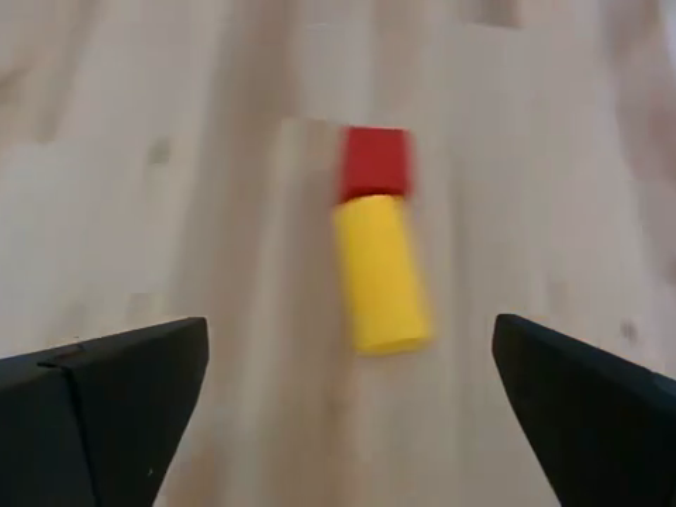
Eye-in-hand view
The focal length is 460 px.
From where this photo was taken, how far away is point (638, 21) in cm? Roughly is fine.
Roughly 28 cm
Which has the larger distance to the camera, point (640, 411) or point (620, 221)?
Point (620, 221)
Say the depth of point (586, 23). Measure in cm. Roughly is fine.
Roughly 28 cm
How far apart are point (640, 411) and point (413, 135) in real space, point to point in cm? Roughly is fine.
Roughly 19 cm
